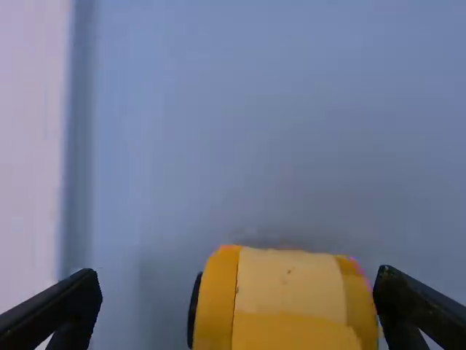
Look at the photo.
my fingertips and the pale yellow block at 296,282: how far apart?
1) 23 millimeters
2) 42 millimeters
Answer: 1)
